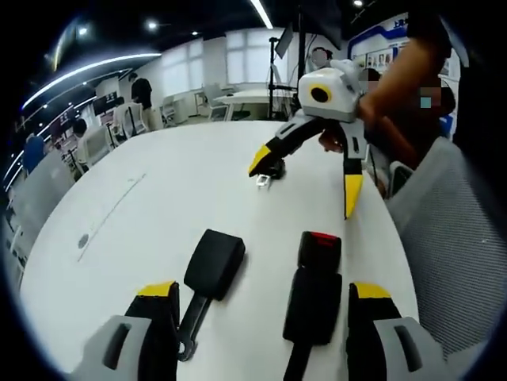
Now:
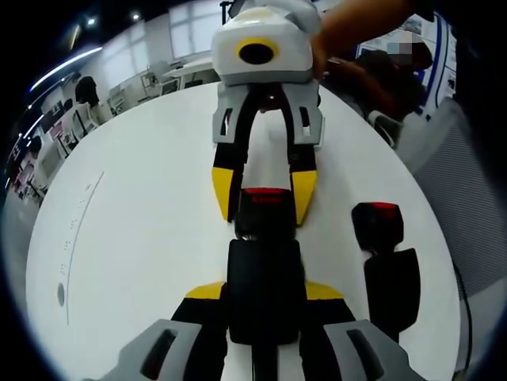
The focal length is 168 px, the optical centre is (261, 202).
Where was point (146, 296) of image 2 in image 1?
[148, 252]
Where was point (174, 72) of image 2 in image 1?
[224, 99]
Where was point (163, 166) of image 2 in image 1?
[190, 180]
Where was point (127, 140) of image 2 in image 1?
[169, 153]
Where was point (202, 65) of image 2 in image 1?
[251, 97]
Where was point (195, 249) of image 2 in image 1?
[189, 234]
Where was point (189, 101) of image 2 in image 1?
[225, 134]
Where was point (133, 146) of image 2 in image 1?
[173, 160]
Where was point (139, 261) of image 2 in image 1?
[153, 232]
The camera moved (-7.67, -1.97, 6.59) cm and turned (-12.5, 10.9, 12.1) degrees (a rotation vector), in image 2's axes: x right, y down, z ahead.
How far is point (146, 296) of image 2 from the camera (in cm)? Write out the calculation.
Same point in image 1: (148, 252)
Lens distortion: too large to triangulate
Depth ≈ 11.3 cm
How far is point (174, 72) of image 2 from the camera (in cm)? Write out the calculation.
Same point in image 1: (224, 99)
Lens distortion: too large to triangulate
Depth ≈ 114.9 cm
